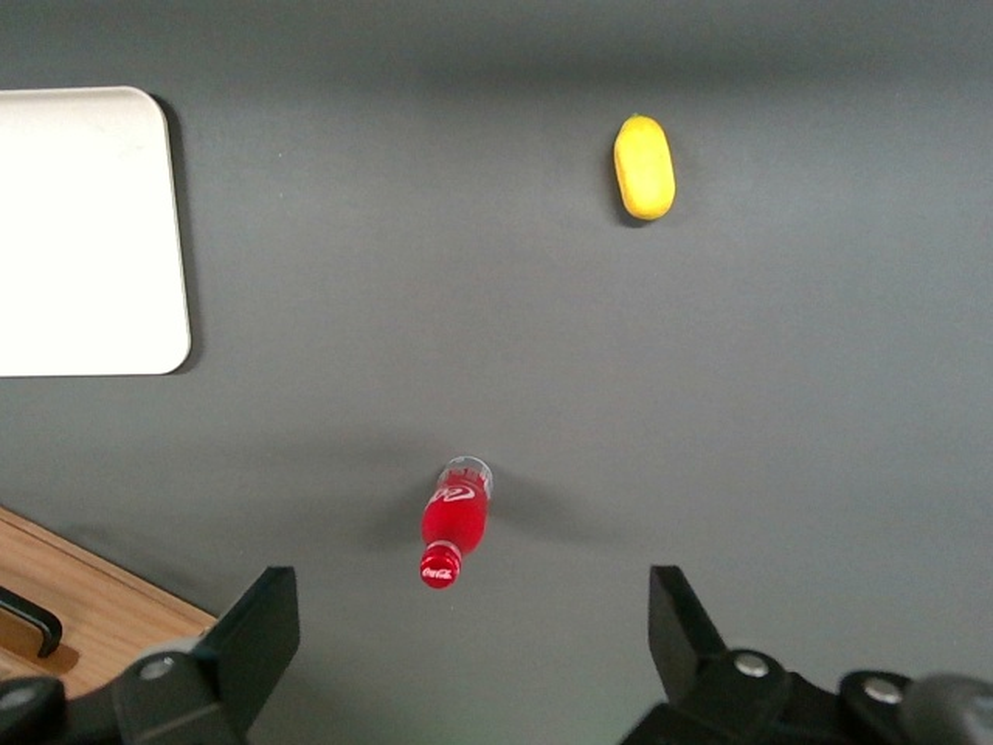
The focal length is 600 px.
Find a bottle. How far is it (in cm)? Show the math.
Location: (453, 523)
Edges: (424, 512), (483, 532)
Span in pixels = sqrt((483 - 424)**2 + (532 - 512)**2) = 62 px
Actual span ~ 5.0 cm
Depth = focal length * actual span / span in pixels = 600 * 5.0 / 62 = 48.4 cm
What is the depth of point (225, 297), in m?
0.58
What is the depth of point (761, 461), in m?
0.59
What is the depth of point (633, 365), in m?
0.58
